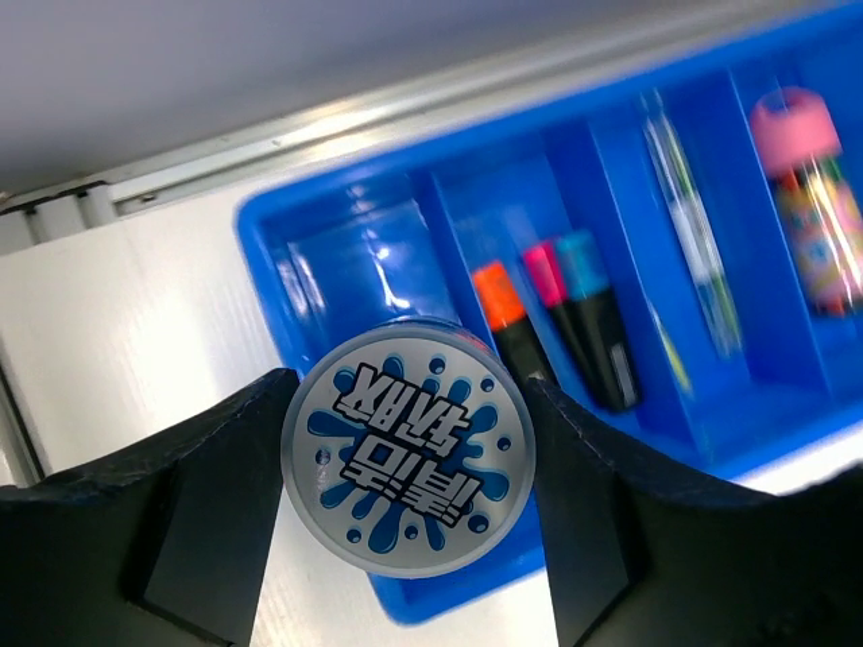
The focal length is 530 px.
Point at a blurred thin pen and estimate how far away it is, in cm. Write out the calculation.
Position in the image: (688, 216)
Opposite edges: (677, 232), (709, 221)
Span in the image = sqrt((709 - 677)^2 + (232 - 221)^2) = 34 px
Actual span: about 2.0 cm
Depth = focal length * actual span / span in the image = 530 * 2.0 / 34 = 31.2 cm
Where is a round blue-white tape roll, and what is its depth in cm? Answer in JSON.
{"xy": [409, 464], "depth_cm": 12.8}
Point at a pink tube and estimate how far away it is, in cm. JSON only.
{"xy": [802, 189], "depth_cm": 29.7}
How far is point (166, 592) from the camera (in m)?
0.08
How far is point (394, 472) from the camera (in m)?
0.13
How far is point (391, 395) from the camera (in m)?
0.13
